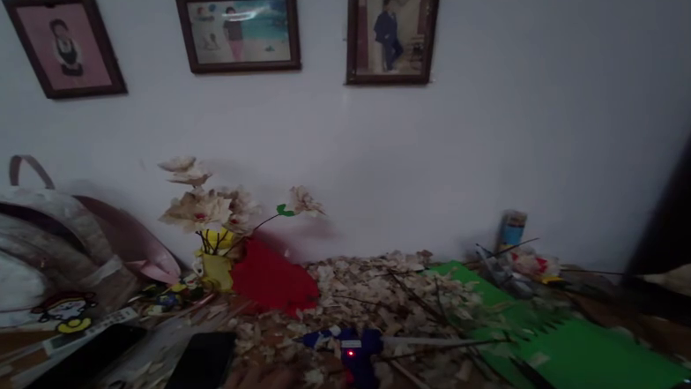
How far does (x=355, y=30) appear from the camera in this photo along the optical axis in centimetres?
50.3

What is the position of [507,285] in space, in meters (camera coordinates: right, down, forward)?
(0.325, 0.247, 0.587)

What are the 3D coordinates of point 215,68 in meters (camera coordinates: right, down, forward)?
(-0.243, -0.308, 0.500)

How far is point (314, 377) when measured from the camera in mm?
272

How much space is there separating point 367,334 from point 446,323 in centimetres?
21.1

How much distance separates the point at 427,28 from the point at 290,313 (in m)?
0.695

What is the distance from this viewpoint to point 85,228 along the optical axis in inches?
17.14

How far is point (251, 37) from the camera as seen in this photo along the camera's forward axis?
48.4 cm

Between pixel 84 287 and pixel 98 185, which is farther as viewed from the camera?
pixel 98 185

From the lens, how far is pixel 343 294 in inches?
20.92

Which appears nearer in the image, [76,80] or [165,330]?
[165,330]

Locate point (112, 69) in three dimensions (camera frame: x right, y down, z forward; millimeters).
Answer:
(-432, -306, 481)

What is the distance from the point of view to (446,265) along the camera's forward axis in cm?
63.1

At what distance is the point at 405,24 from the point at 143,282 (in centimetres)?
84.9

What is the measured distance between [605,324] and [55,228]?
977 mm

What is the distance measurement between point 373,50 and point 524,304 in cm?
66.5

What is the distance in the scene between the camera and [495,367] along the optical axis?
0.393m

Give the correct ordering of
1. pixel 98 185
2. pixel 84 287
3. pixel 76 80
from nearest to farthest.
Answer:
pixel 84 287 → pixel 76 80 → pixel 98 185

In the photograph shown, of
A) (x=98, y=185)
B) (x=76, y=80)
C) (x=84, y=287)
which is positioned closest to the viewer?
(x=84, y=287)

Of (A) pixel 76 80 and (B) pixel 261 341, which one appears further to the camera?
(A) pixel 76 80

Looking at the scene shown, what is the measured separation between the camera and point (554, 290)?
600mm

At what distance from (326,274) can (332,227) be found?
0.142 metres

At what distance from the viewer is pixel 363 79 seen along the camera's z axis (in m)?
0.532
